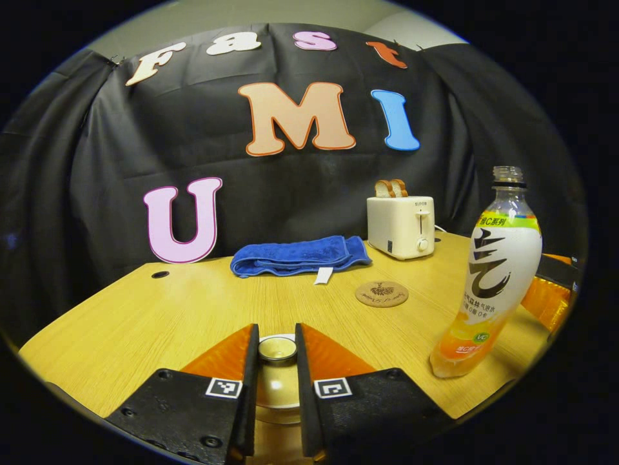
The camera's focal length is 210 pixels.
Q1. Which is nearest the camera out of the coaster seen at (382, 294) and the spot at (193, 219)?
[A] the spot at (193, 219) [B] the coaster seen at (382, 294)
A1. [B] the coaster seen at (382, 294)

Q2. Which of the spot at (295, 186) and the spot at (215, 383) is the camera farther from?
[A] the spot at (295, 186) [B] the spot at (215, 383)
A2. [A] the spot at (295, 186)

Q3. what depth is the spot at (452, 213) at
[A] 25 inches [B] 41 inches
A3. [A] 25 inches

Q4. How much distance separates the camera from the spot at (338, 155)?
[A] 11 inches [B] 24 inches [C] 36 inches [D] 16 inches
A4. [B] 24 inches

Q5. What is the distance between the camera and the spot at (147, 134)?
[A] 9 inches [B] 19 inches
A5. [B] 19 inches

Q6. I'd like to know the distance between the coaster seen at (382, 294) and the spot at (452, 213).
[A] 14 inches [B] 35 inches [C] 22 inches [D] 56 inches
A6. [C] 22 inches

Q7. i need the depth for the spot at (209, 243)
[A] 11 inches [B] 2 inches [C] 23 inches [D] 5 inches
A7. [C] 23 inches

